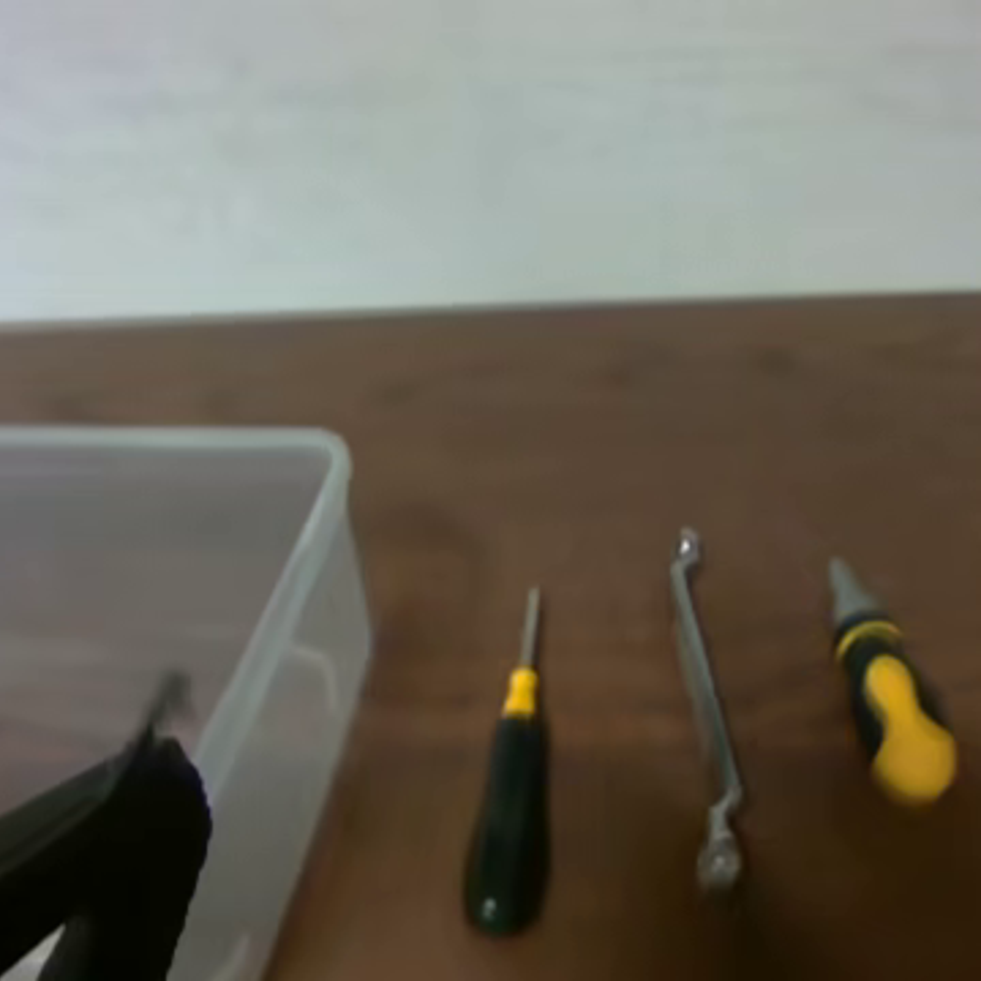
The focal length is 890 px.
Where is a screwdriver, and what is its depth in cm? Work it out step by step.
Location: (895, 707)
Edge pixels: (849, 693), (913, 670)
Span in pixels = sqrt((913 - 849)**2 + (693 - 670)**2) = 68 px
Physical span ~ 2.4 cm
Distance from the camera = focal length * physical span / span in pixels = 890 * 2.4 / 68 = 31.4 cm
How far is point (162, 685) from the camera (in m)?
0.36
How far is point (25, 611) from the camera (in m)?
0.39
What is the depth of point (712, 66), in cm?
49.7
